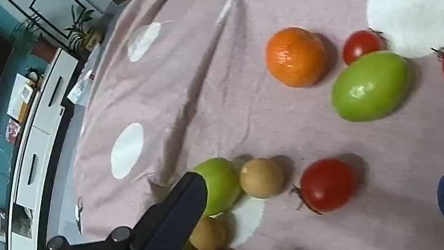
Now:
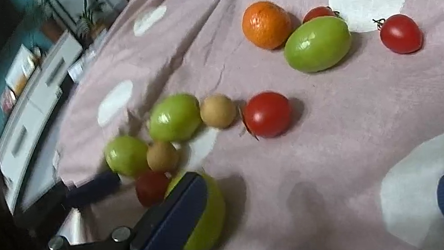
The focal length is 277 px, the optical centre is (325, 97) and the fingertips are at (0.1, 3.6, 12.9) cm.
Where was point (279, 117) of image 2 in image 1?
[343, 187]
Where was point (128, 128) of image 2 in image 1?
[154, 200]
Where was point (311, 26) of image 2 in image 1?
[364, 69]
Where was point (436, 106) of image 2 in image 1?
out of view
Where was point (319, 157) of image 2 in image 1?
[396, 229]
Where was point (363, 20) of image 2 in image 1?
[414, 43]
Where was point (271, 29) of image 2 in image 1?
[306, 66]
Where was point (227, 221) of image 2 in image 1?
out of view
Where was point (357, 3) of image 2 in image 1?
[405, 21]
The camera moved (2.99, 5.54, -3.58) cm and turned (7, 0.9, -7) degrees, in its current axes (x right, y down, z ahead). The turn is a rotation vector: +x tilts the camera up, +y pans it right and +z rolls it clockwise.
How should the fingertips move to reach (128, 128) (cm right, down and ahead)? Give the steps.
In image 1: (154, 200)
Lens distortion: too large to triangulate
Depth ≈ 20.2 cm
Right of the camera ≈ -17.8 cm
Down from the camera ≈ 2.8 cm
Offset = (right, down, depth) − fingertips = (-17.8, 2.8, 20.2) − (0.1, 3.6, 12.9) = (-17.9, -0.8, 7.3) cm
If I closed now, would that point be between the fingertips? no
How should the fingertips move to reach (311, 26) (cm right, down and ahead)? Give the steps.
In image 1: (364, 69)
Lens distortion: small
Without the rotation = (364, 69) rotated by (-7, -0.9, 7) degrees = (360, 108)
Shift in y = 108 − 26 = 82 px
Pixels from centre = 108 − 97 = 11 px
Depth = (focal length × move down − pixels from centre × move ahead) / shift = (277 × 5.54 − 11 × (-3.58)) / 82 = (1534.58 − (-39.38)) / 82 = 1573.96 / 82 = 19.2 cm
Right of the camera = (x − centre x) × depth / focal length = (311 − 325) × 19.2 / 277 = -1.0 cm
Down from the camera = (y − centre y) × depth / focal length = (26 − 97) × 19.2 / 277 = -4.9 cm
Offset = (right, down, depth) − fingertips = (-1.0, -4.9, 19.2) − (0.1, 3.6, 12.9) = (-1.1, -8.5, 6.3) cm
If I closed now, would that point be between the fingertips? no
